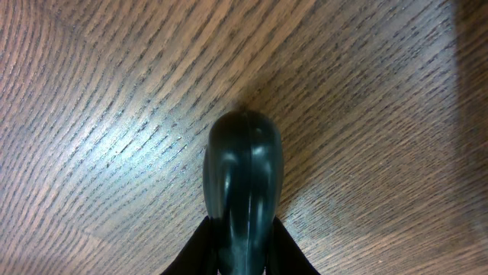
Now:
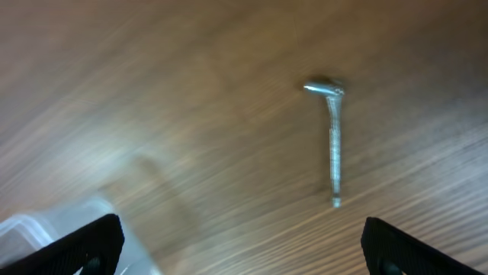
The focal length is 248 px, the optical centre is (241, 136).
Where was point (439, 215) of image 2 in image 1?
out of view
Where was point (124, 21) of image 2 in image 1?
out of view
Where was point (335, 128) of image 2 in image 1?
out of view
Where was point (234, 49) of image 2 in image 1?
out of view
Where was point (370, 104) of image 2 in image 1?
out of view
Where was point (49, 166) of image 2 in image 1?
out of view
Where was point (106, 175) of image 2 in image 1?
out of view
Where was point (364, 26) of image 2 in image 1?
out of view
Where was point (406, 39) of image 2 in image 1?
out of view
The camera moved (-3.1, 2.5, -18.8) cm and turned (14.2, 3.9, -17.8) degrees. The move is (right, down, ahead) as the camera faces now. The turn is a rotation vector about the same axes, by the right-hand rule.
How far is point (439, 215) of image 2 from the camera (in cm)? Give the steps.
Same point in image 1: out of view, so can't triangulate
Depth by eye ≈ 25.5 cm
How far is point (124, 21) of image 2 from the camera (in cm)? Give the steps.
Same point in image 1: out of view, so can't triangulate
Depth by eye ≈ 27.0 cm
